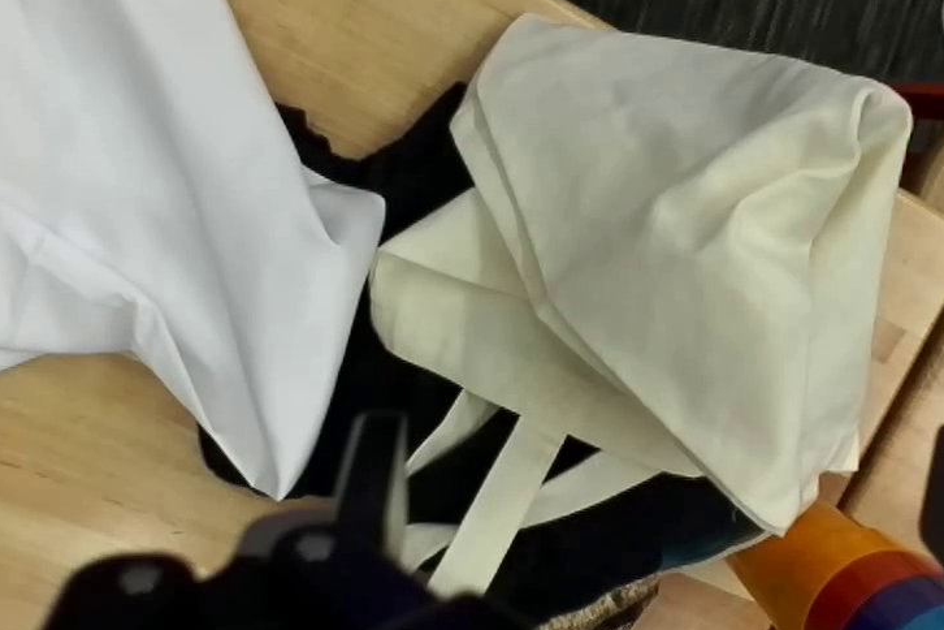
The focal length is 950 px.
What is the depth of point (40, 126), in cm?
49.6
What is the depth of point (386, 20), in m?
0.525
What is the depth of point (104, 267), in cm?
48.8
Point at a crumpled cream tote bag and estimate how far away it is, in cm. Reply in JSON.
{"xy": [678, 210], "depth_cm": 36.9}
